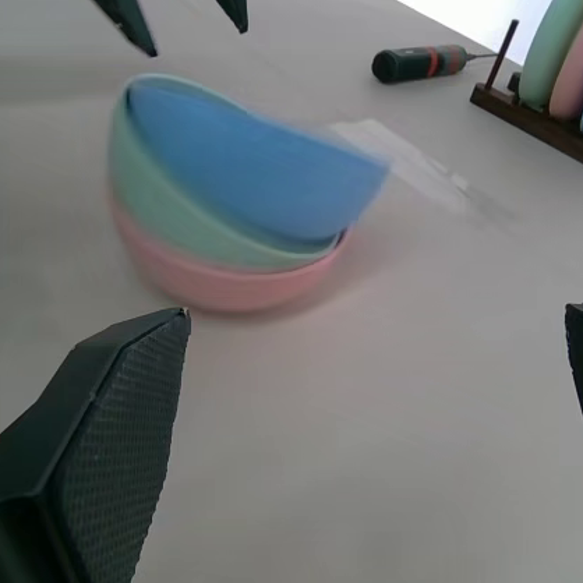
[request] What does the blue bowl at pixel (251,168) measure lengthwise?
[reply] 119 millimetres
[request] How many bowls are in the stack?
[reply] There are three bowls in the stack.
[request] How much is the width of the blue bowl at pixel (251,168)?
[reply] 49 millimetres
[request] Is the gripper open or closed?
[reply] The gripper is open.
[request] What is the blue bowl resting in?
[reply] The green bowl
